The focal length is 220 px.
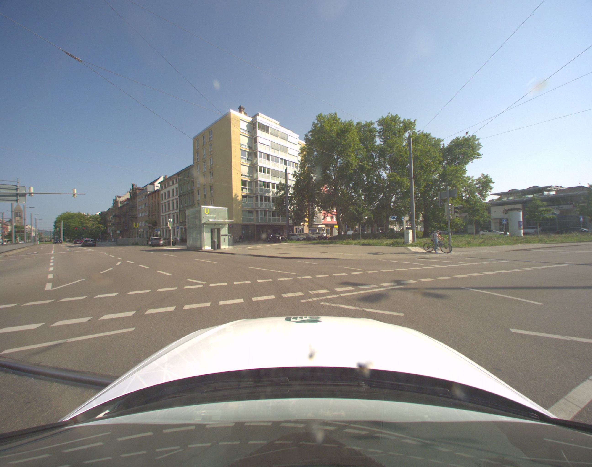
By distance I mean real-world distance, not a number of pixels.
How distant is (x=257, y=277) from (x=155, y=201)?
7451 centimetres

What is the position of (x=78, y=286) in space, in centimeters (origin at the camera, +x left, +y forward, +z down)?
(604, 603, 145)

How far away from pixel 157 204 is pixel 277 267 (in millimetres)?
71434

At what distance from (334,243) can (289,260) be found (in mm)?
11798

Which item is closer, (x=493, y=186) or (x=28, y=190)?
(x=28, y=190)

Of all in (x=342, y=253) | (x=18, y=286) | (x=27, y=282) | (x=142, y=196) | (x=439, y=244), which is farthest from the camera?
(x=142, y=196)

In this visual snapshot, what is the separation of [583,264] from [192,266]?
14806 millimetres

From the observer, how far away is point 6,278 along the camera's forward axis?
763 centimetres

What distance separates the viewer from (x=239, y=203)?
1537 inches

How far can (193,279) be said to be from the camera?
6461 mm

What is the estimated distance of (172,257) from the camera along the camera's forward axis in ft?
42.3

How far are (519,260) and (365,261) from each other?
6367 mm

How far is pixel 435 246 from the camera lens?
595 inches

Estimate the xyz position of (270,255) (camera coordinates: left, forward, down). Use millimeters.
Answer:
(1799, 13365, 1389)

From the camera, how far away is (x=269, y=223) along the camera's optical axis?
4411cm

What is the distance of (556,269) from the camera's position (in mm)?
6951

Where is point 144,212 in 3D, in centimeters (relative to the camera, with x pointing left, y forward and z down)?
(5303, 7521, -669)

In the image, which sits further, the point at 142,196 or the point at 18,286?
the point at 142,196

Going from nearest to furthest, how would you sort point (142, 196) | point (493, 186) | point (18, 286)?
point (18, 286) < point (493, 186) < point (142, 196)

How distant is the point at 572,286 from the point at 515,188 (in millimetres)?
70216

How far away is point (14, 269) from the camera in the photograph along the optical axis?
9898 millimetres

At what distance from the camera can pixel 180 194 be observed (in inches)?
2099

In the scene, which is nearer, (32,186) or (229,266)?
(229,266)
